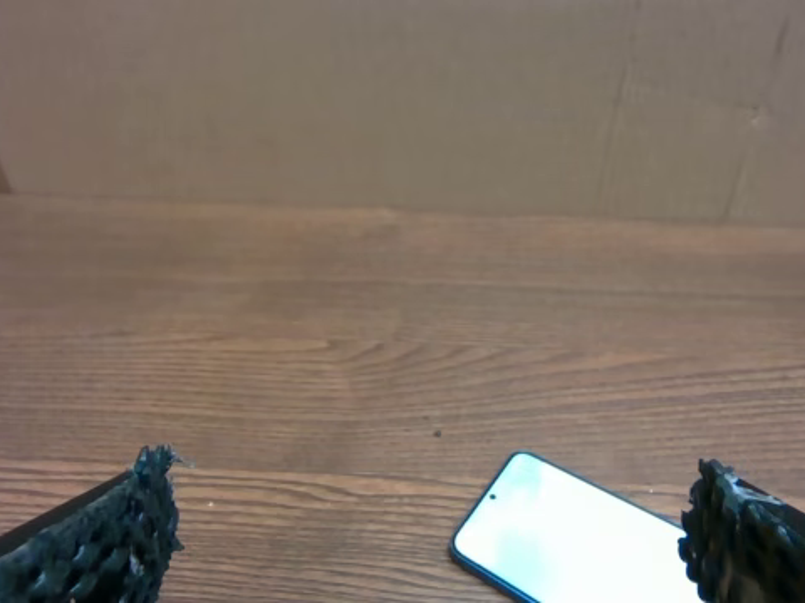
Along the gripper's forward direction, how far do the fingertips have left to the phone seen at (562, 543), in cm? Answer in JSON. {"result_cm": 10.9}
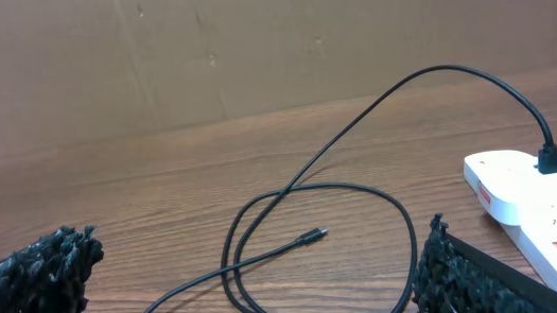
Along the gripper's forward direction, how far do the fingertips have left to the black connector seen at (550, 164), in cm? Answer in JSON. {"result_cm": 15.3}
